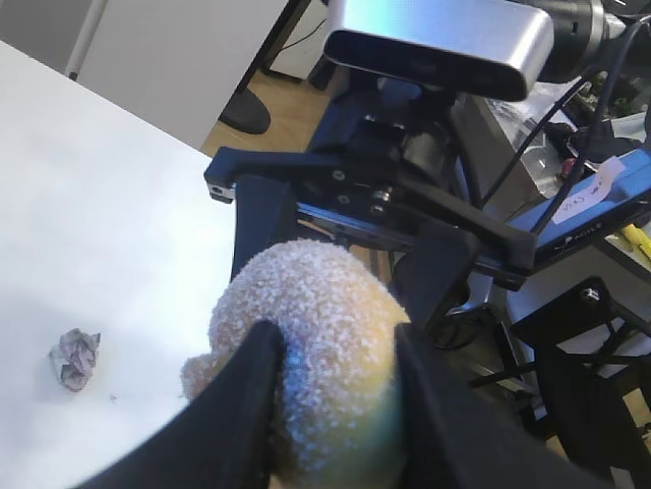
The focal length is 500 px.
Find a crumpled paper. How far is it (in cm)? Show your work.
Location: (76, 357)
Opposite edges: (67, 388), (78, 329)
Size in the image = √((78 − 67)² + (388 − 329)²) = 60 px
Actual size ≈ 4.3 cm
Depth = focal length × actual size ÷ size in the image = 500 × 4.3 ÷ 60 = 35.8 cm
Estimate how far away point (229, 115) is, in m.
2.217
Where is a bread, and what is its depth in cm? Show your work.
Location: (306, 326)
Opposite edges: (273, 425), (390, 294)
Size in the image = √((390 − 273)² + (425 − 294)²) = 176 px
Actual size ≈ 3.7 cm
Depth = focal length × actual size ÷ size in the image = 500 × 3.7 ÷ 176 = 10.5 cm
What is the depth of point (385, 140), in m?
0.207
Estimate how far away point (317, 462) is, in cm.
8.4
